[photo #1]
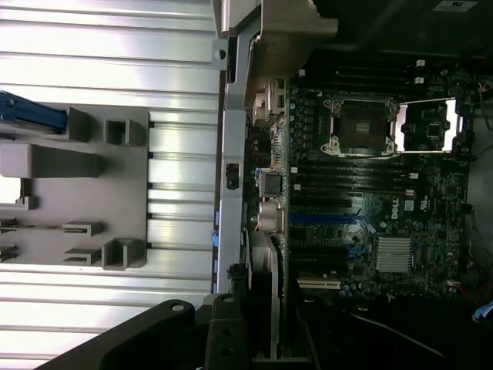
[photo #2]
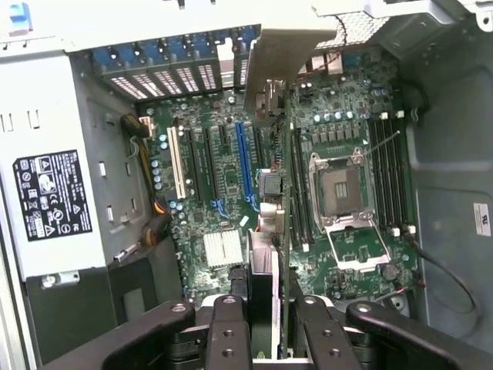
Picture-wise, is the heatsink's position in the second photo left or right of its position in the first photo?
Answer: Left.
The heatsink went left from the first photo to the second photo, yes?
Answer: Yes.
